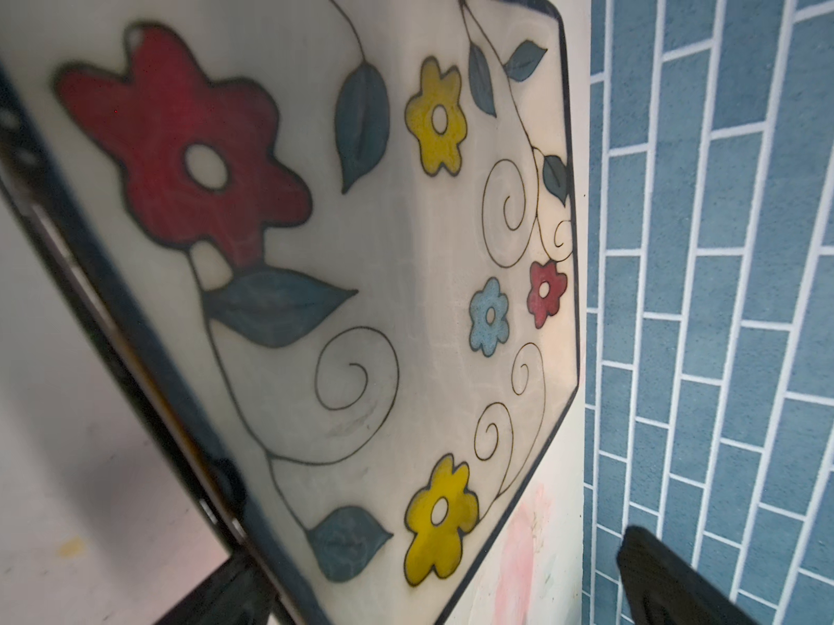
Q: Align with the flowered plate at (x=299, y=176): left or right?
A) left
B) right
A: A) left
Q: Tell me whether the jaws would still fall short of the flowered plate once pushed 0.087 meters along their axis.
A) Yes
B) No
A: B) No
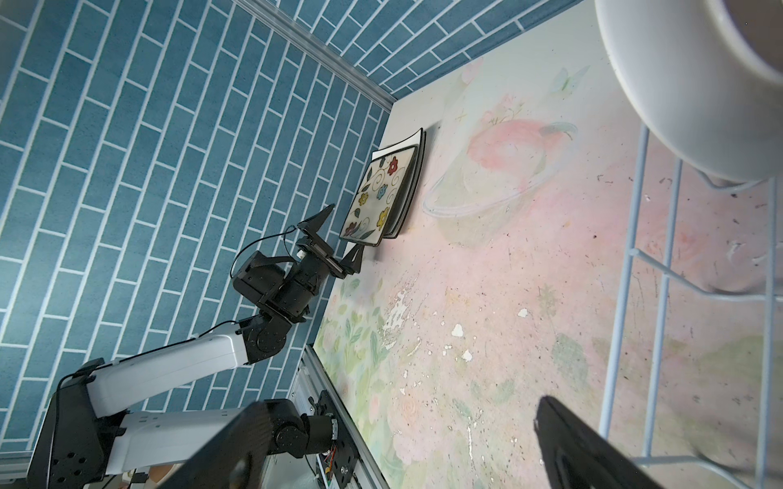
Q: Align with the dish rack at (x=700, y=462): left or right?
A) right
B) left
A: A) right
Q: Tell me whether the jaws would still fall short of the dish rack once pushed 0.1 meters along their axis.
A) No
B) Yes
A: A) No
